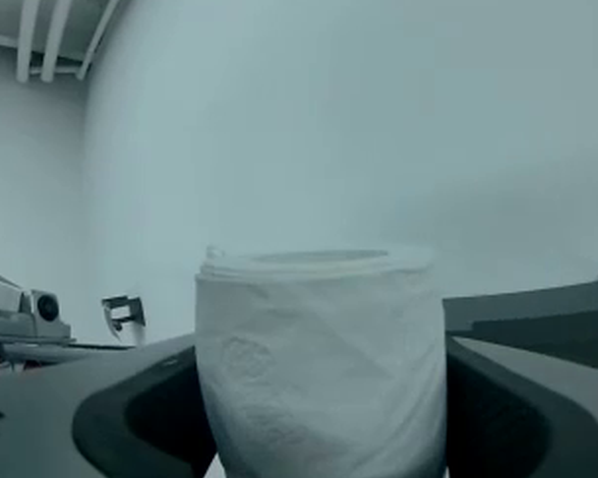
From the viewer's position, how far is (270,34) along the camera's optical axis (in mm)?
451

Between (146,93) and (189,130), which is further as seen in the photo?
(146,93)

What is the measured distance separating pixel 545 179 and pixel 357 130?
0.23 metres

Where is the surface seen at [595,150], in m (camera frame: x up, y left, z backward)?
(0.069, -0.260, -0.179)

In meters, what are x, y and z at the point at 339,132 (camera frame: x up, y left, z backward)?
(0.139, -0.052, -0.371)

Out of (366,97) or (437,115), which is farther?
(366,97)

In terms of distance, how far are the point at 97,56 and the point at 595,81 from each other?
2.59 meters

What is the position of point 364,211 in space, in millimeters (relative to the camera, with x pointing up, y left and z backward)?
(33, -80, -357)

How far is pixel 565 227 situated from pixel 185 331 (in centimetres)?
79.5

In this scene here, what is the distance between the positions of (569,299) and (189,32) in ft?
3.04

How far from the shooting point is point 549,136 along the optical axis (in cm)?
20.6

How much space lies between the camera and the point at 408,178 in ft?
1.03

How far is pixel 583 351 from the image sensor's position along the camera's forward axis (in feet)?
0.64

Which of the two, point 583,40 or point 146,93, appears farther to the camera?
point 146,93

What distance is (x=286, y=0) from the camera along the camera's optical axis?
1.376 ft

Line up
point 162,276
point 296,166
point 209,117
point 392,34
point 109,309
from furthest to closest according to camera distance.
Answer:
point 109,309 → point 162,276 → point 209,117 → point 296,166 → point 392,34

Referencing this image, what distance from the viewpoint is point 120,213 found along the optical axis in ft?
3.63

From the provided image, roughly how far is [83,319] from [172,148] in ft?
5.37

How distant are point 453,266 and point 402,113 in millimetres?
182

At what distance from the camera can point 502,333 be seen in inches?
6.94

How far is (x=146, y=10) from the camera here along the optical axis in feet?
3.19

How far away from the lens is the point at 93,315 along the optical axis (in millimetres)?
1810

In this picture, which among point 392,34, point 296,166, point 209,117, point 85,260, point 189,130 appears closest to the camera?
point 392,34
